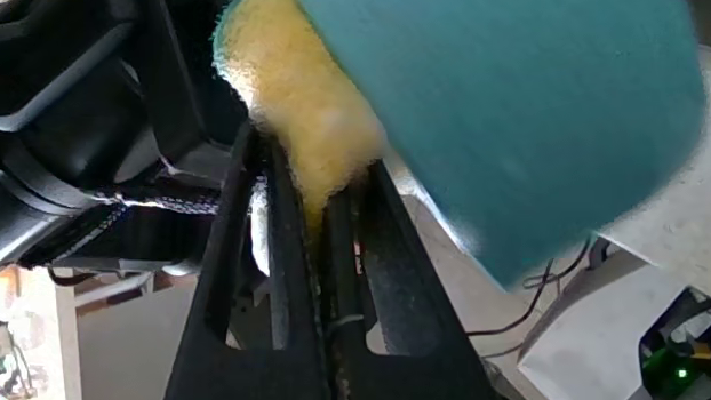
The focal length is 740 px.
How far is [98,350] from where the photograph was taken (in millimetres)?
1850

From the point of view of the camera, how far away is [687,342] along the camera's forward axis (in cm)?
109.1

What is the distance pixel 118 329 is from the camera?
1.942 meters

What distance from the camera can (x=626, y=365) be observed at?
3.803ft

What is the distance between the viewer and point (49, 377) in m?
1.481

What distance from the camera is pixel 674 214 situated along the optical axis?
36.1 centimetres
